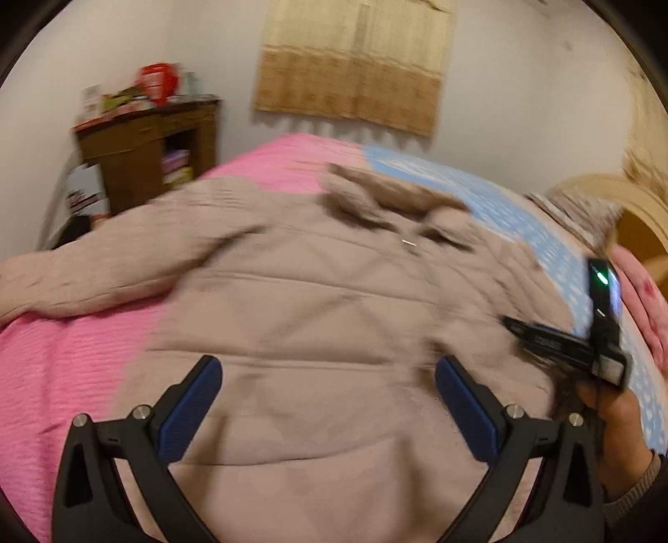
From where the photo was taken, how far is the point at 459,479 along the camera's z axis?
0.373 ft

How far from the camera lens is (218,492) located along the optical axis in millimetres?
100

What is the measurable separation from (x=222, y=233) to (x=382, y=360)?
0.635ft

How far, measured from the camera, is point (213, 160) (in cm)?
189.5

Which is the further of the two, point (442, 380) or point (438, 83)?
point (438, 83)

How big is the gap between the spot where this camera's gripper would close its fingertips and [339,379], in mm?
40

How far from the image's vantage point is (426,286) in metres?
0.279

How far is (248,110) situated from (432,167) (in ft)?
5.436

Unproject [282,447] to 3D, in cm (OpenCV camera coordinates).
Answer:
(-2.6, 9.6, 12.8)

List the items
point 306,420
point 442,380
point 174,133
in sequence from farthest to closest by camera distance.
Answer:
point 174,133
point 306,420
point 442,380

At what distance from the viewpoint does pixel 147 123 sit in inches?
37.68

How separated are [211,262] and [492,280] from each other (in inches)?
14.15

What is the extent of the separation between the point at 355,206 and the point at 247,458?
1.068 ft

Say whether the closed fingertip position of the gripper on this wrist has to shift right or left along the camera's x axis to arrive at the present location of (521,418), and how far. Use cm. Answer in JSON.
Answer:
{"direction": "right", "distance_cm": 6.3}

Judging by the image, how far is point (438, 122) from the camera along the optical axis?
162.5cm

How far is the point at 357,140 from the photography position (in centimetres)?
183.8

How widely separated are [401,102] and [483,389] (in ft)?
6.946

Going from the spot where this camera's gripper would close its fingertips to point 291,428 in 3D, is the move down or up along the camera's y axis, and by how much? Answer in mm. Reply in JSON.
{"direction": "down", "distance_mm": 54}

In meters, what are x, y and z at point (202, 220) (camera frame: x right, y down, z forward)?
(-0.136, -0.071, 0.250)

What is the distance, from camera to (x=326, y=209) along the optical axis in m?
0.383

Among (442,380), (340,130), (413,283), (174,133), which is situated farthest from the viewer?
(340,130)

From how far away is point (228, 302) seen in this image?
0.660ft

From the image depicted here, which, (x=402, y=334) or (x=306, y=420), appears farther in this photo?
(x=402, y=334)

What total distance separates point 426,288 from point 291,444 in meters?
0.216

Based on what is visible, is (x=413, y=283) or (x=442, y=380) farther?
(x=413, y=283)

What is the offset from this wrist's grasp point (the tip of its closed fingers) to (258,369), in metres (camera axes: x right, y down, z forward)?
(-0.047, 0.023, 0.034)

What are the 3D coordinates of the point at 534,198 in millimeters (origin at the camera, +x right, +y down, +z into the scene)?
(1220, -513, 1063)
